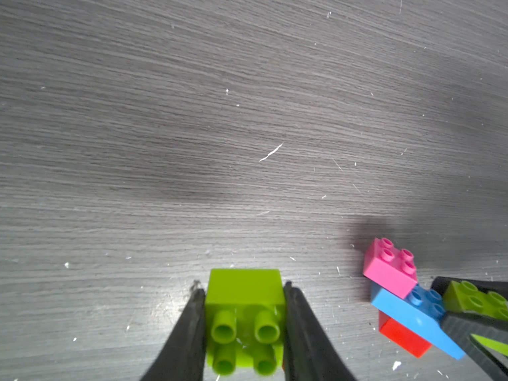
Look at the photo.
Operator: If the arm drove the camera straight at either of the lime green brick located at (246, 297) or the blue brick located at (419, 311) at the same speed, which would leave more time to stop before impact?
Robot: the blue brick
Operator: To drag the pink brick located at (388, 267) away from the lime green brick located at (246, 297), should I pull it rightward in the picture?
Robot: yes
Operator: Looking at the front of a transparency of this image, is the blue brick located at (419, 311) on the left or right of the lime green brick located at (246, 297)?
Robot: right
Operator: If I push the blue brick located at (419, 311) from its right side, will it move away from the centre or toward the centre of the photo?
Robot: toward the centre
